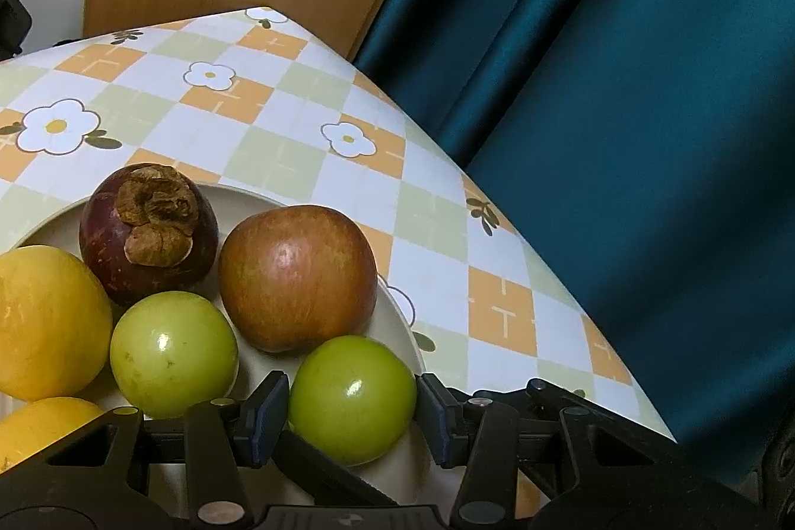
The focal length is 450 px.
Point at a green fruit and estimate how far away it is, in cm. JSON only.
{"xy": [352, 408], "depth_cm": 12.5}
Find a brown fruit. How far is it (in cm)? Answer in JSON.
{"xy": [299, 268], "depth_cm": 14.9}
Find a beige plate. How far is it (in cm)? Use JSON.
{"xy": [404, 472], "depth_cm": 15.8}
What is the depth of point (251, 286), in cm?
14.9
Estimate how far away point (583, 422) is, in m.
0.086
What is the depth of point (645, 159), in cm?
28.4
